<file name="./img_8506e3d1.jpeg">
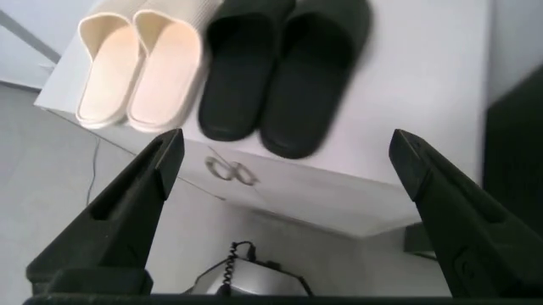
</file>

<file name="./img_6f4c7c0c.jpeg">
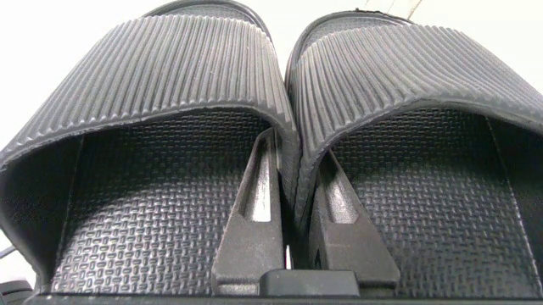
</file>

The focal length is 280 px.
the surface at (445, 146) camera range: 13.4 centimetres
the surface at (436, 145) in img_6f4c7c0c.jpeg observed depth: 13.5 centimetres
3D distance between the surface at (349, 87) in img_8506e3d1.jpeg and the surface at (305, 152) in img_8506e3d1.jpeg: 9.7 centimetres
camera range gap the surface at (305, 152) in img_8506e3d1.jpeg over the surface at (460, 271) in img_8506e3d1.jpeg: 22.7 centimetres
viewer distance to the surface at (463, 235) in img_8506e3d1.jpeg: 8.0 centimetres
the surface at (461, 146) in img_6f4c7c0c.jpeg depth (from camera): 13.1 centimetres
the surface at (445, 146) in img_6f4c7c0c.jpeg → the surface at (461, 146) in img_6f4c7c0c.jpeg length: 0.6 centimetres
